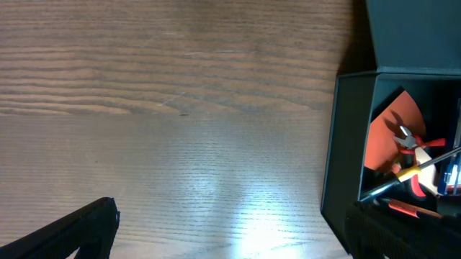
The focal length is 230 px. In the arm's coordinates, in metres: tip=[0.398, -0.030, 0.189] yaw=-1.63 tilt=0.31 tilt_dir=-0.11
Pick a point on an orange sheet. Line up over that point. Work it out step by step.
Orange sheet: at (400, 114)
Going straight down, the gripper lands at: (228, 133)
Offset right in the image ≈ 0.201 m
Offset up in the image ≈ 0.029 m
Image right, in the arm's axes = (cos(yaw), sin(yaw)) = (cos(-1.63), sin(-1.63)) = (-0.059, -0.998)
Image up, in the arm's axes = (-sin(yaw), cos(yaw)) = (0.998, -0.059)
Move = offset right · image right + offset up · image up = 0.201 · (-0.059, -0.998) + 0.029 · (0.998, -0.059) = (0.017, -0.202) m
Goal = tip + move = (0.398, -0.030) + (0.017, -0.202) = (0.415, -0.232) m
Distance to move = √(0.017² + (-0.202)²) = 0.203 m
Lined up before the move (within 0.02 m)? 0.203 ≥ 0.02, so no
